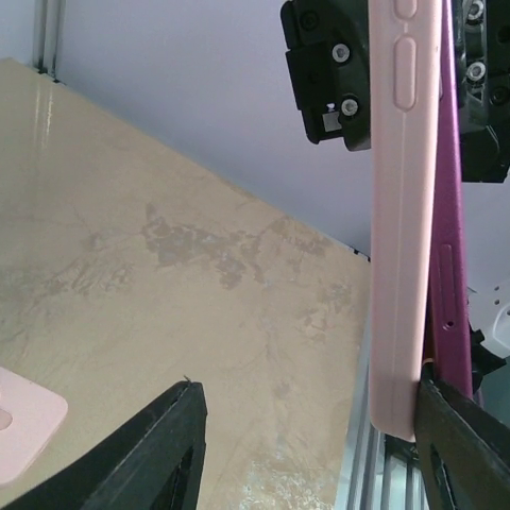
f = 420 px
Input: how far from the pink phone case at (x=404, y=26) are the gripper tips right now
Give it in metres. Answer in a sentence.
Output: The distance separating the pink phone case at (x=404, y=26) from the fingertips is 0.079 meters.
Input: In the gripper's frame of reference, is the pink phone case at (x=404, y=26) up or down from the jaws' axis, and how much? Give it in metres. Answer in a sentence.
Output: The up/down offset of the pink phone case at (x=404, y=26) from the tool axis, in the gripper's frame, is 0.077 meters up.
